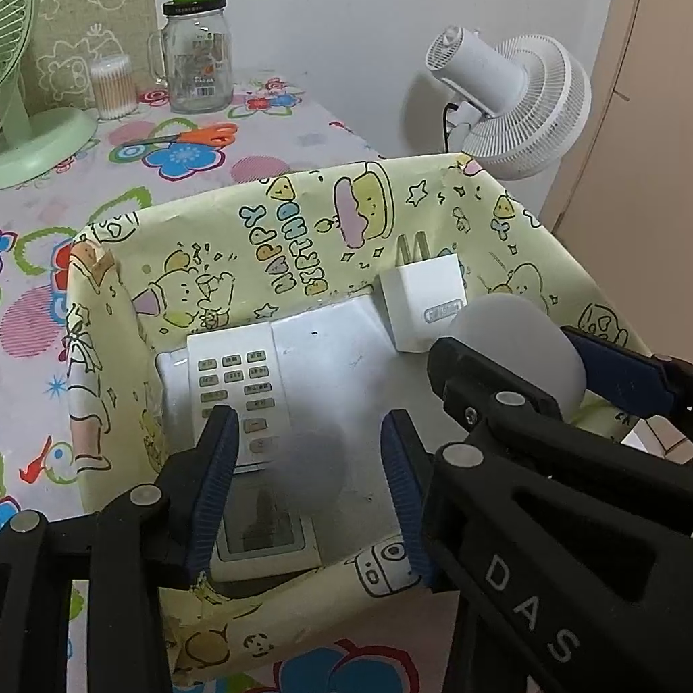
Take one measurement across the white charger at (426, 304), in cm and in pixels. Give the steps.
Actual size ~ 4.4 cm
Endpoints: (388, 314), (465, 295)
Size in pixels = sqrt((465 - 388)**2 + (314 - 295)**2) = 79 px
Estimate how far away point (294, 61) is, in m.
0.579
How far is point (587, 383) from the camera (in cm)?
12.1
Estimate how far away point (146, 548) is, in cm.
6.2
